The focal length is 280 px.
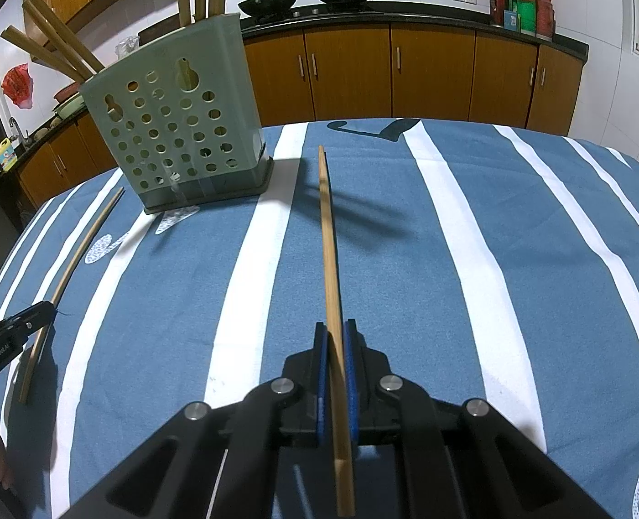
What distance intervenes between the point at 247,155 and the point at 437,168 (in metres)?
0.159

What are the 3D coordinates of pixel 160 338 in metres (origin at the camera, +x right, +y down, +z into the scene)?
(-0.096, 0.047, 0.144)

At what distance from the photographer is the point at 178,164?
199 mm

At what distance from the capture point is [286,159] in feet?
0.840

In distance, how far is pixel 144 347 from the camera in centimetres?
14.1

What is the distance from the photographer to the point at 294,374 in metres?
0.086

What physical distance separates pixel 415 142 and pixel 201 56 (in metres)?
0.211

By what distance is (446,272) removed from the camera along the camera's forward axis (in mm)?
150

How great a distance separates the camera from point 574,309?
115 mm

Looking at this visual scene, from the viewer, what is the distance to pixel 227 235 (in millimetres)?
194

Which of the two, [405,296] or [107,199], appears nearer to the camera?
[405,296]

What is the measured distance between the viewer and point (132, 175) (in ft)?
0.667

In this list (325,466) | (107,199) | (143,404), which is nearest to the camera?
(325,466)

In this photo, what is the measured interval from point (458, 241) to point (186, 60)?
0.213 m

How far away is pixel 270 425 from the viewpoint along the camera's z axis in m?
0.060

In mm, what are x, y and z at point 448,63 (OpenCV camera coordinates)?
(593, -937, 981)

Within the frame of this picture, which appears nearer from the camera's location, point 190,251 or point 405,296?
point 405,296

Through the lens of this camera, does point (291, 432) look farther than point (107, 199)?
No

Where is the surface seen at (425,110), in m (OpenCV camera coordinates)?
(0.524, -0.758, 1.197)

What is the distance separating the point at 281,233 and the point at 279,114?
1301mm

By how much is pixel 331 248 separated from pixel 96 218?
0.960ft

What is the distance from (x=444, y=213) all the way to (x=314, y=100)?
126.9 cm

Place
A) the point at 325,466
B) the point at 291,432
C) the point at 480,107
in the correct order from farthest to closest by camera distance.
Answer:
the point at 480,107 → the point at 325,466 → the point at 291,432
